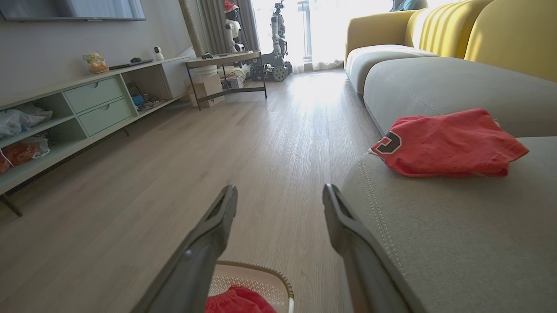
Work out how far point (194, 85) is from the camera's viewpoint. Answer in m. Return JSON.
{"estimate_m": 2.28}
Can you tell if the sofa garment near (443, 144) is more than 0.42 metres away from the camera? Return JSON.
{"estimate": false}
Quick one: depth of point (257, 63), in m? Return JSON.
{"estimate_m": 3.52}
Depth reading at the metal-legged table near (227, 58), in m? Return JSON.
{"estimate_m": 2.13}
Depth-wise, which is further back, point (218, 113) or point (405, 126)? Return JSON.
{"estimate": "point (218, 113)"}
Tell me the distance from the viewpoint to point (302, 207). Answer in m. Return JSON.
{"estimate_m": 0.84}
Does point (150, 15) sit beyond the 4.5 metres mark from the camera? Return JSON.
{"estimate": false}
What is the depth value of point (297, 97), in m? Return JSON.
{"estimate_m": 2.32}
